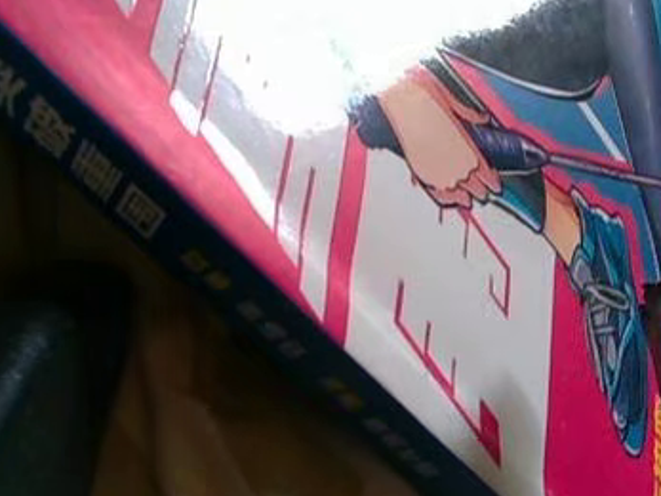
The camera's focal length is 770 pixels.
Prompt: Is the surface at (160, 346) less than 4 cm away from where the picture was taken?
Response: no

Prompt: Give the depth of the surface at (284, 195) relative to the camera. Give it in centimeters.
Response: approximately 8 cm

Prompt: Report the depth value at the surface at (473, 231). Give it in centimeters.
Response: approximately 11 cm

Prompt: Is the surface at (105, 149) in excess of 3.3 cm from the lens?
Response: yes

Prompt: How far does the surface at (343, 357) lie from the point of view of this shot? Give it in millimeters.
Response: approximately 84 mm

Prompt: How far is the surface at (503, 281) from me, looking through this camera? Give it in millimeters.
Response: approximately 108 mm

